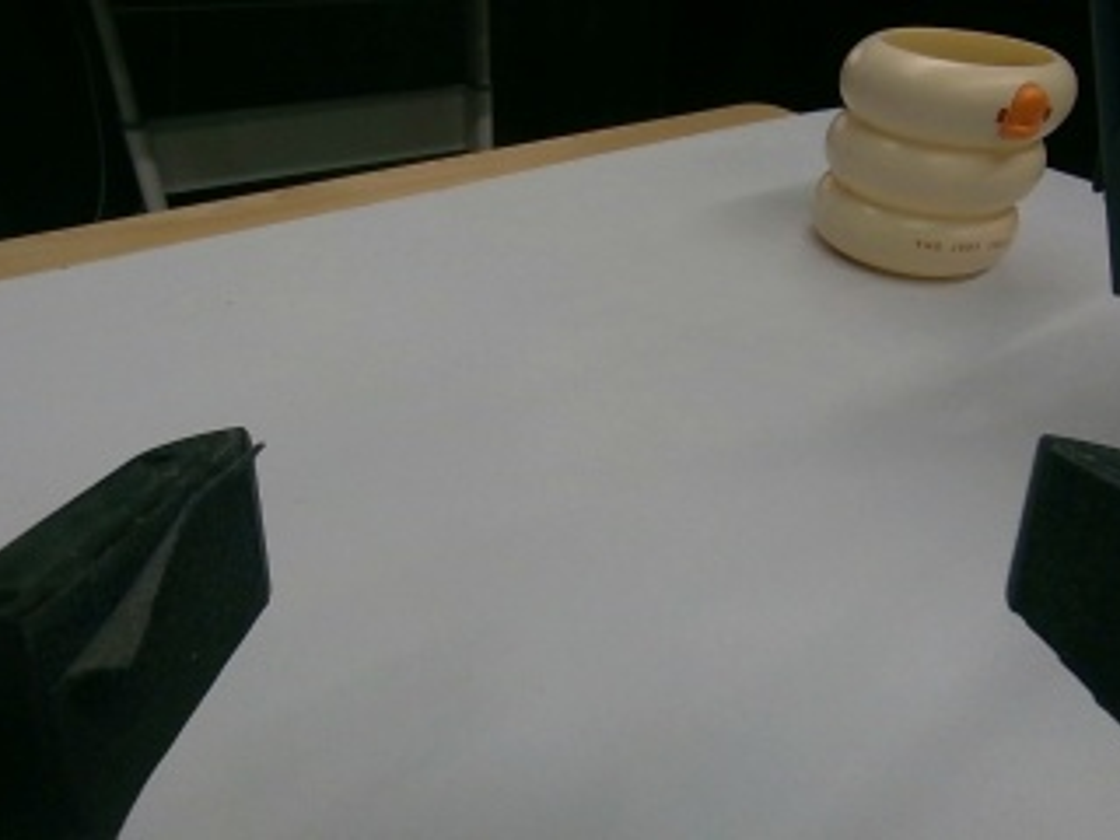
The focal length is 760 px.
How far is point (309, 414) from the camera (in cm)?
27.6
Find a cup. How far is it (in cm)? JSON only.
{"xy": [960, 96], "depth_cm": 32.4}
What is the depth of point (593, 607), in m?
0.21
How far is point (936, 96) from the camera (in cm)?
32.8
